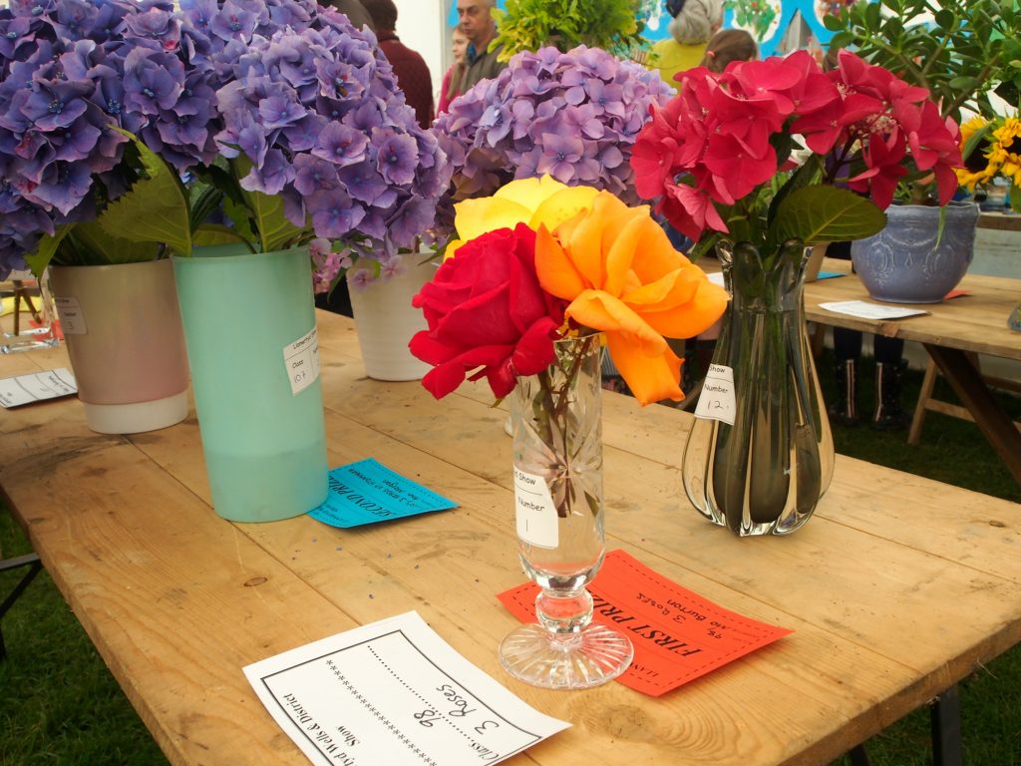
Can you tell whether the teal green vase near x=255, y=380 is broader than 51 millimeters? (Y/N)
Y
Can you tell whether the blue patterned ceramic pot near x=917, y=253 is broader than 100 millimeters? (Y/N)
Y
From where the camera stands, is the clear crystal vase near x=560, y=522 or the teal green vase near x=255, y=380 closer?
The clear crystal vase
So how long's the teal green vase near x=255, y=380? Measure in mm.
193 millimeters
